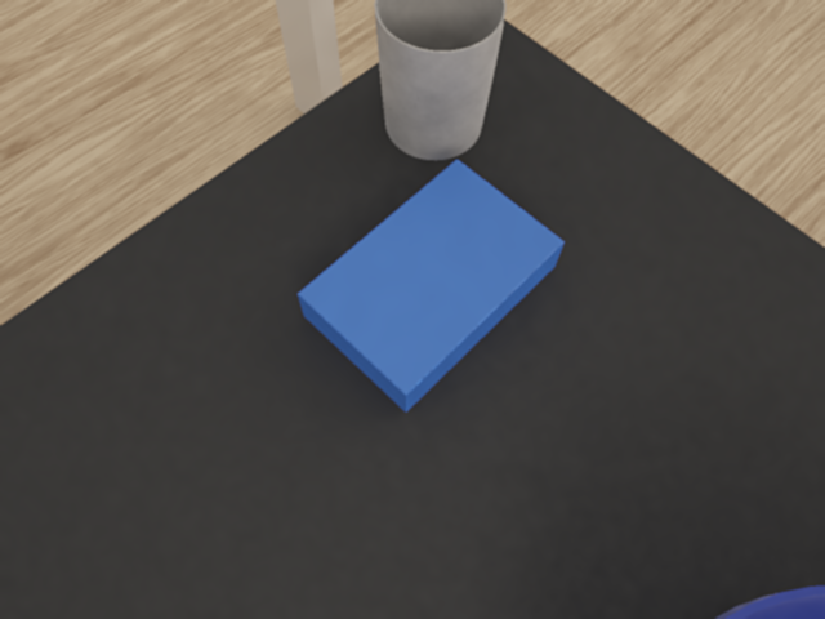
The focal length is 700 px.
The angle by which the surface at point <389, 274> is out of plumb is 90 degrees.
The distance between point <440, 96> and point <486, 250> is 12.0cm.
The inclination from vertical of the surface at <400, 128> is 3 degrees.
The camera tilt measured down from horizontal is 64 degrees.
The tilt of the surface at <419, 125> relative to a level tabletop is 87 degrees.
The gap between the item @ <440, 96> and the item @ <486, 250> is 2.8cm.
